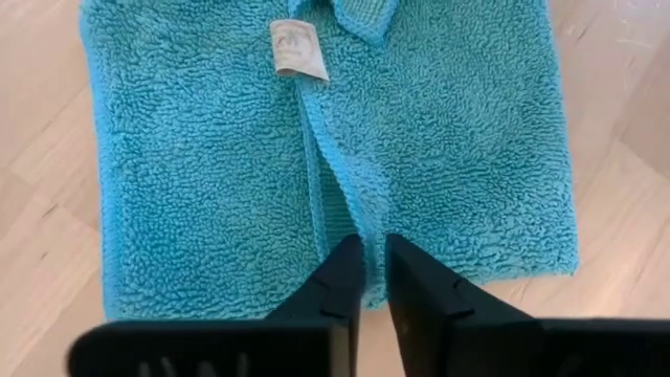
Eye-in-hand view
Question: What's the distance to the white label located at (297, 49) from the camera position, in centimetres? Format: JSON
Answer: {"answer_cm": 12.7}

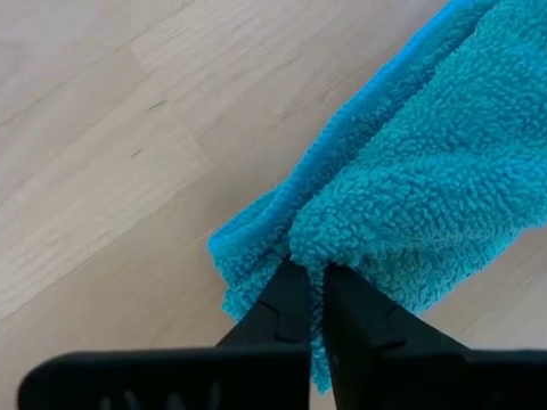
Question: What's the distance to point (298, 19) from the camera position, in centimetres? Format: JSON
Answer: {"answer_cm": 11.0}

